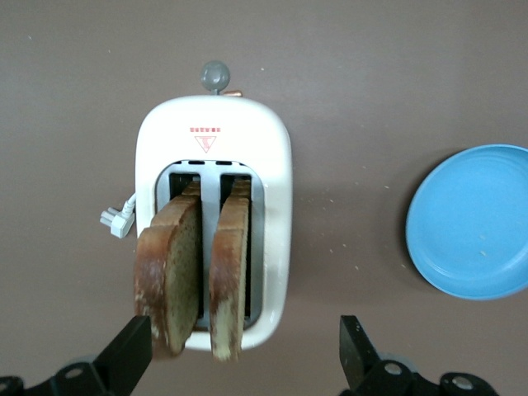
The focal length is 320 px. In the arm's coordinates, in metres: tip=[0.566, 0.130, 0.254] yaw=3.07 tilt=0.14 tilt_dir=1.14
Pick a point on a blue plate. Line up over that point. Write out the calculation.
Blue plate: at (468, 210)
Where the gripper would land: (260, 249)
Error right in the picture ≈ 0.255 m
Error up in the picture ≈ -0.009 m (measured in the arm's xy plane; from this camera angle, the point appears above the landing spot)
Picture right, in the arm's axes = (cos(yaw), sin(yaw)) = (cos(3.07), sin(3.07)) = (-0.997, 0.072)
Picture up, in the arm's axes = (-sin(yaw), cos(yaw)) = (-0.072, -0.997)
Move = error right × picture right + error up × picture up = 0.255 × (-0.997, 0.072) + (-0.009) × (-0.072, -0.997) = (-0.254, 0.027) m
Goal = tip + move = (0.566, 0.130) + (-0.254, 0.027) = (0.312, 0.157) m
Distance to move = √((-0.254)² + 0.027²) = 0.255 m
Lined up already (within 0.02 m)? 0.255 ≥ 0.02, so no
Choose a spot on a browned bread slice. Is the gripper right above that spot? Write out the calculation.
Browned bread slice: at (229, 242)
Where the gripper would land: (260, 249)
Error right in the picture ≈ -0.014 m
Error up in the picture ≈ 0.029 m
Picture right, in the arm's axes = (cos(yaw), sin(yaw)) = (cos(3.07), sin(3.07)) = (-0.997, 0.072)
Picture up, in the arm's axes = (-sin(yaw), cos(yaw)) = (-0.072, -0.997)
Move = error right × picture right + error up × picture up = -0.014 × (-0.997, 0.072) + 0.029 × (-0.072, -0.997) = (0.012, -0.030) m
Goal = tip + move = (0.566, 0.130) + (0.012, -0.030) = (0.578, 0.100) m
Distance to move = √(0.012² + (-0.030)²) = 0.032 m
Lined up (within 0.02 m)? 0.032 ≥ 0.02, so no
